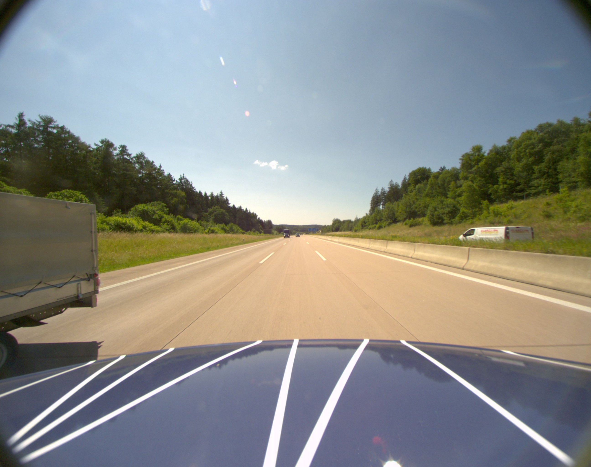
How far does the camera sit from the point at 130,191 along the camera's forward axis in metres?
56.7

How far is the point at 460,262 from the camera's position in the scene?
7917 mm

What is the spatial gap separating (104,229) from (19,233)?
100 cm

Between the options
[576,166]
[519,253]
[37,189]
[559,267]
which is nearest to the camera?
[559,267]

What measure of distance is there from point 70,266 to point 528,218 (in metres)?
47.5

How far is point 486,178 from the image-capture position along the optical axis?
50650 millimetres

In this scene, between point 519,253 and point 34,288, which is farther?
point 519,253

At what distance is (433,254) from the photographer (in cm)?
954

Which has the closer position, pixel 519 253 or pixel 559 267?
pixel 559 267

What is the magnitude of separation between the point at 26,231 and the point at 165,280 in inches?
236

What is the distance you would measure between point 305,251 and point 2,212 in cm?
1662

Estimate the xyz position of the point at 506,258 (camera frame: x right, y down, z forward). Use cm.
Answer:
(628, 66, 620)

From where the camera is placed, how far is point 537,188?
4059 cm

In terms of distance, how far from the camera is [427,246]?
10298 mm

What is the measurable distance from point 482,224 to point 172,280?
49.0m

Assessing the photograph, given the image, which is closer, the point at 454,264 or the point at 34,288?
the point at 34,288

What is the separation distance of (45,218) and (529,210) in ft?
166

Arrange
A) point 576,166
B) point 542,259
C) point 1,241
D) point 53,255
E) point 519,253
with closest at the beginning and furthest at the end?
1. point 1,241
2. point 53,255
3. point 542,259
4. point 519,253
5. point 576,166

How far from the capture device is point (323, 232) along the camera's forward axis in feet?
199

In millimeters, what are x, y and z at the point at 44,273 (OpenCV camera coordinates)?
(-3251, 481, 2679)

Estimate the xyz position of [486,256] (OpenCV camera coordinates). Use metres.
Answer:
(6.28, 0.67, 6.86)

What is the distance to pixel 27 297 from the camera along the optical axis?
2.47 m

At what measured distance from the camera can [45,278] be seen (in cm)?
269
